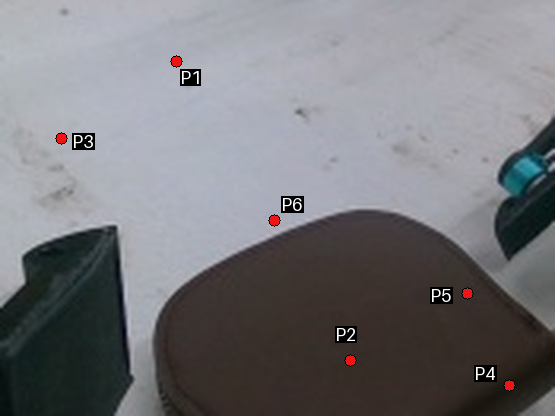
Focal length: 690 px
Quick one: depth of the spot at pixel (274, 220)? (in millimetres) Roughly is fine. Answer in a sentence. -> I'd say 272 mm.
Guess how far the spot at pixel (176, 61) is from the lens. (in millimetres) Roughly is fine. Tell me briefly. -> 361 mm, roughly.
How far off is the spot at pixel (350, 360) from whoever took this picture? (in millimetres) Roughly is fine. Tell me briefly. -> Somewhere near 187 mm.
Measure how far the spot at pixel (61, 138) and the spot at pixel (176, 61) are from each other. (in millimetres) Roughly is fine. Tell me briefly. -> Around 83 mm.
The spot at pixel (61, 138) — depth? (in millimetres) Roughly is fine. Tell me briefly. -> 303 mm or so.
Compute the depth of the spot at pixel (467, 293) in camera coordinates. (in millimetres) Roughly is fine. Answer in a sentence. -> I'd say 211 mm.
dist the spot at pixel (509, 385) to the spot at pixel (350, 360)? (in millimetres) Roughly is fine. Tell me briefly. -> Estimated: 46 mm.
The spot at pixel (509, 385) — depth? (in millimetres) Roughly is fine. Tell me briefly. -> Roughly 188 mm from the viewpoint.
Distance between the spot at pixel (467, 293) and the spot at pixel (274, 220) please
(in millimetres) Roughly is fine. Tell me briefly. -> About 88 mm, straight-line.
